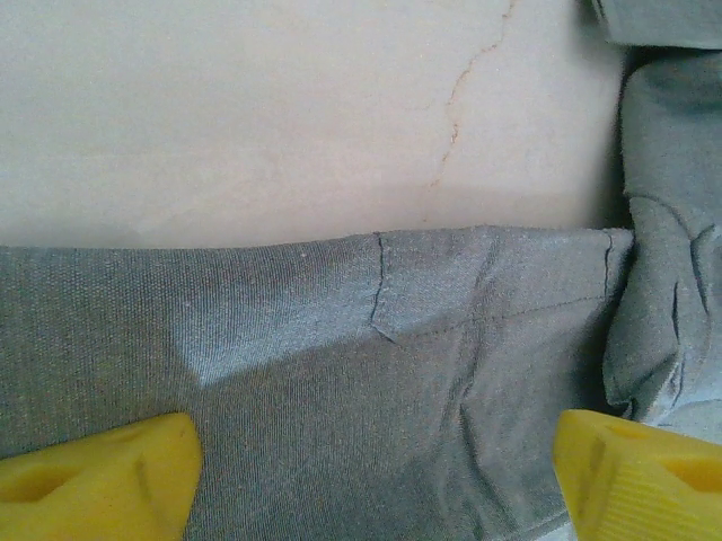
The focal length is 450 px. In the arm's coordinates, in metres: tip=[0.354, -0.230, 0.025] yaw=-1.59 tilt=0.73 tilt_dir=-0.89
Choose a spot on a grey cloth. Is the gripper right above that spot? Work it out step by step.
Grey cloth: at (375, 383)
Going straight down, the gripper lands at: (343, 421)
Offset right in the image: about 0.009 m
Offset up in the image: about 0.007 m
Image right, in the arm's axes = (cos(yaw), sin(yaw)) = (cos(-1.59), sin(-1.59)) = (-0.019, -1.000)
Image up, in the arm's axes = (-sin(yaw), cos(yaw)) = (1.000, -0.019)
Move = offset right * image right + offset up * image up = 0.009 * (-0.019, -1.000) + 0.007 * (1.000, -0.019) = (0.007, -0.009) m
Goal = tip + move = (0.354, -0.230) + (0.007, -0.009) = (0.361, -0.239) m
Length of the move = sqrt(0.007^2 + (-0.009)^2) = 0.011 m
Lined up (within 0.02 m)? 0.011 < 0.02, so yes
